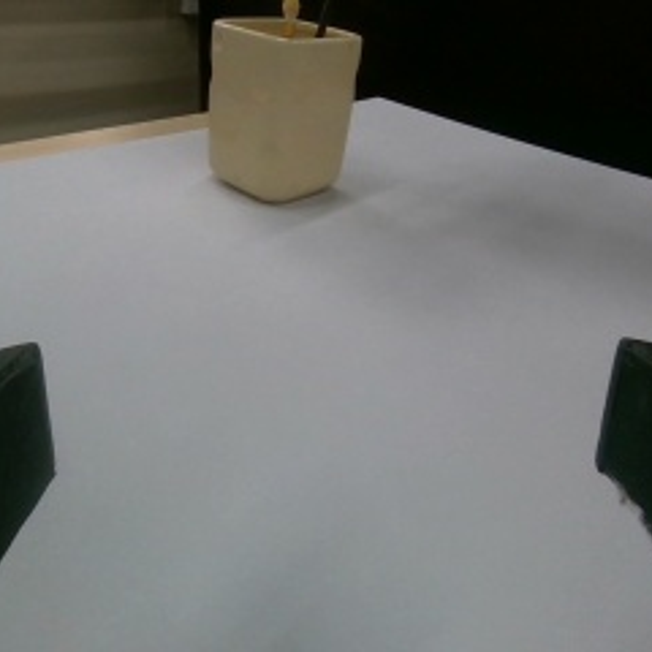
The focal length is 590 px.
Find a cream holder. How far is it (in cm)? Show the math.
Location: (283, 107)
Endpoints: (207, 101), (351, 101)
Apparent size = 351 - 207 = 144 px
Actual size: about 10.0 cm
Distance = focal length * actual size / apparent size = 590 * 10.0 / 144 = 41.0 cm
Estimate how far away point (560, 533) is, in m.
0.204
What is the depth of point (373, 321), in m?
0.307
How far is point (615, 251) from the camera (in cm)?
41.1
